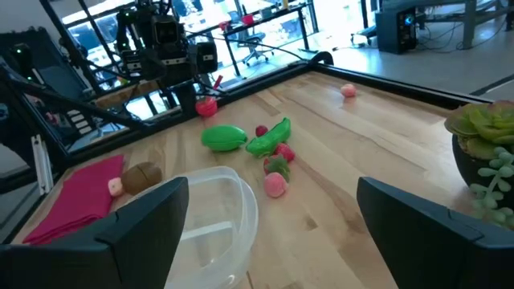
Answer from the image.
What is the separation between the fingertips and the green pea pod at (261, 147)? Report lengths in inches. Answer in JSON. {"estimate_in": 12.3}
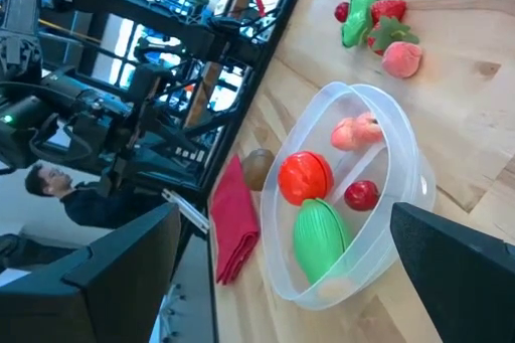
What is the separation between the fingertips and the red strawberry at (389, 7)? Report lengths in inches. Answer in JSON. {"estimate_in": 11.3}
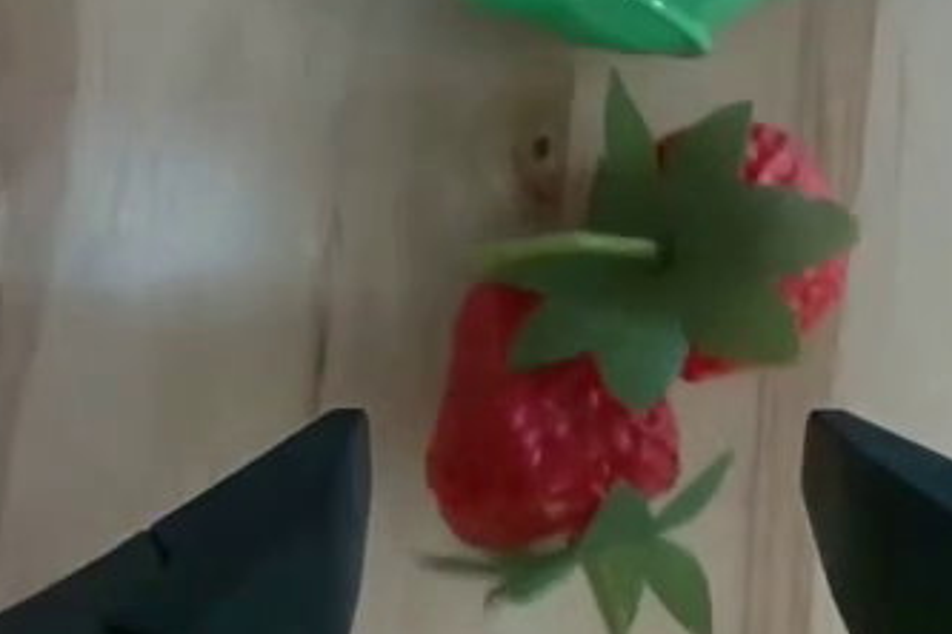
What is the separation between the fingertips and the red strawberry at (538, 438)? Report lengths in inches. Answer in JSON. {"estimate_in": 0.4}
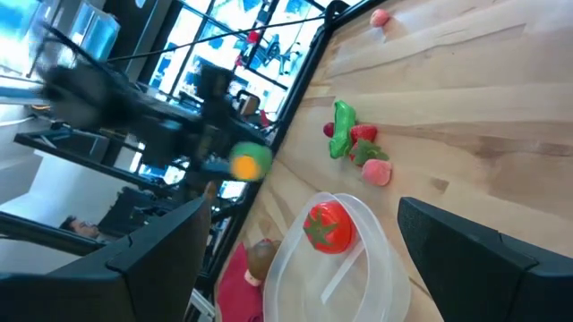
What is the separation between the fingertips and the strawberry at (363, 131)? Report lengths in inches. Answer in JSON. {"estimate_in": 11.0}
